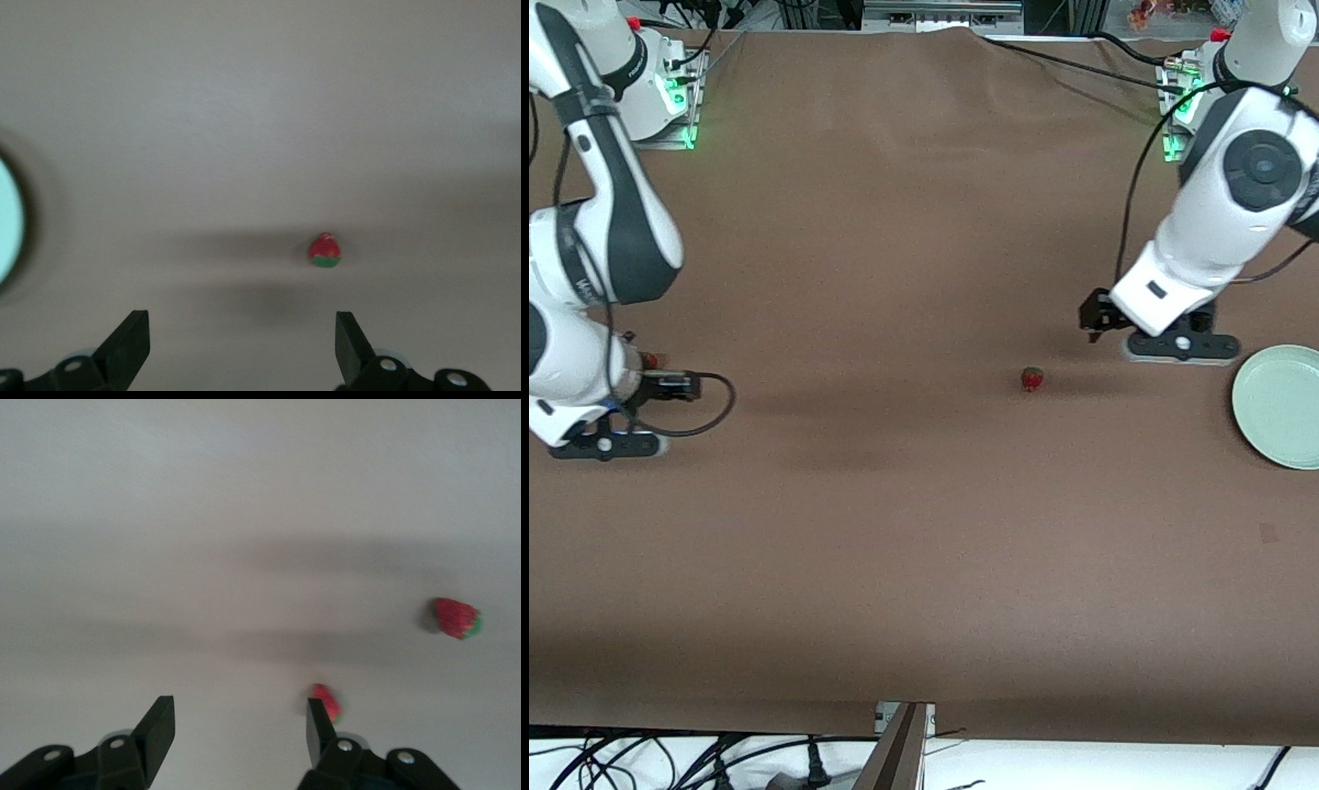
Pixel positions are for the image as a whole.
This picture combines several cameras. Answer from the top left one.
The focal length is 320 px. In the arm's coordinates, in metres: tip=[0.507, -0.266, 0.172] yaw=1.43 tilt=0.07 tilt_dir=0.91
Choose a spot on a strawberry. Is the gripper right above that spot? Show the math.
Strawberry: at (326, 249)
Going straight down, the gripper lands at: (243, 237)
Error right in the image: about 0.084 m
Error up in the image: about -0.011 m
Image right, in the arm's axes = (cos(yaw), sin(yaw)) = (cos(1.43), sin(1.43)) = (0.140, 0.990)
Image up, in the arm's axes = (-sin(yaw), cos(yaw)) = (-0.990, 0.140)
Move = error right * image right + error up * image up = 0.084 * (0.140, 0.990) + (-0.011) * (-0.990, 0.140) = (0.023, 0.082) m
Goal = tip + move = (0.507, -0.266) + (0.023, 0.082) = (0.530, -0.184) m
Distance to move = sqrt(0.023^2 + 0.082^2) = 0.085 m
Lined up (within 0.02 m)? 0.085 >= 0.02, so no
